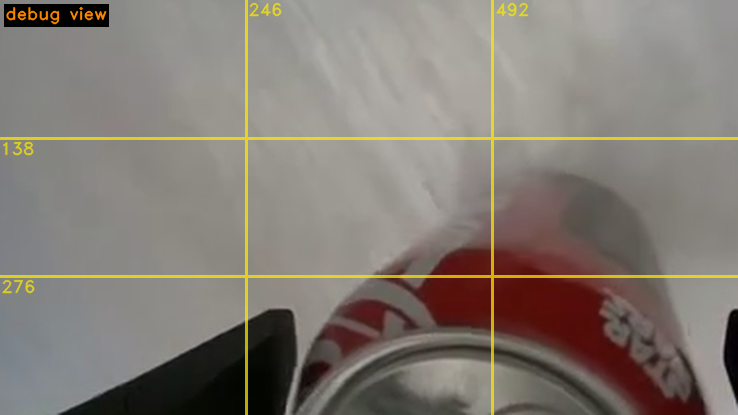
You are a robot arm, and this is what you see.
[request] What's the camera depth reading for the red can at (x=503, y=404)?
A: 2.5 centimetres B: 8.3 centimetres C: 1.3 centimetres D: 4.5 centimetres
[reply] B
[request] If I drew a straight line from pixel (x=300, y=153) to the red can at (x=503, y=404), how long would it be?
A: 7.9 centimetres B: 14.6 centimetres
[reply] B
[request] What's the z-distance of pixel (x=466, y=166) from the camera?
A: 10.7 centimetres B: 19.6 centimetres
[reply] B
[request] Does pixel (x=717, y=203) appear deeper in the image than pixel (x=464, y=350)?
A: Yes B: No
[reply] A
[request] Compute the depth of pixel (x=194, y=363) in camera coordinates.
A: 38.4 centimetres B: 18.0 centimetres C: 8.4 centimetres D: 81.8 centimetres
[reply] C
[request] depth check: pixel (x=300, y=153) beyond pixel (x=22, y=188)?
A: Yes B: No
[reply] B
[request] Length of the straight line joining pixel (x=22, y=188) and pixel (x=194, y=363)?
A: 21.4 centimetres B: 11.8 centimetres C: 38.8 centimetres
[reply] A
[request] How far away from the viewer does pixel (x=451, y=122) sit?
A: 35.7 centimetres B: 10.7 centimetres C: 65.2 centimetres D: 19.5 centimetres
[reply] D
